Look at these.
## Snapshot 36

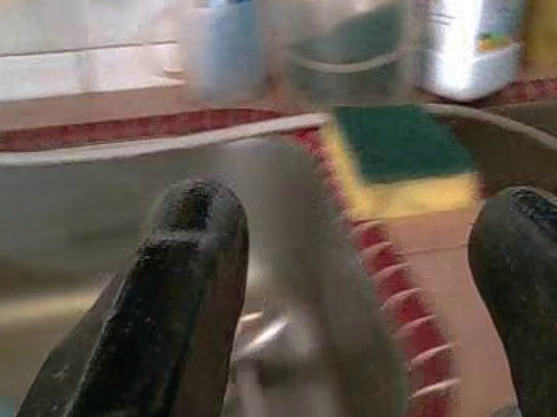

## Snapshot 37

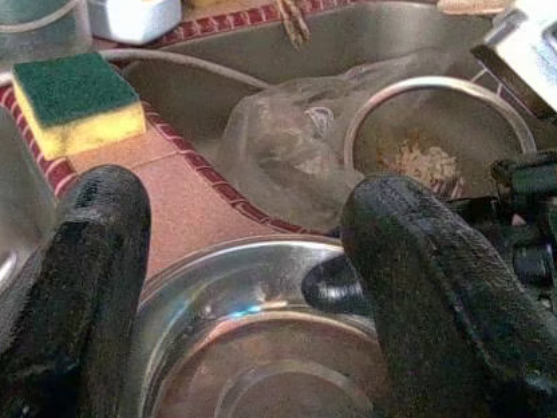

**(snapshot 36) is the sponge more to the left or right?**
Right

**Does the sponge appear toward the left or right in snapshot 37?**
Left

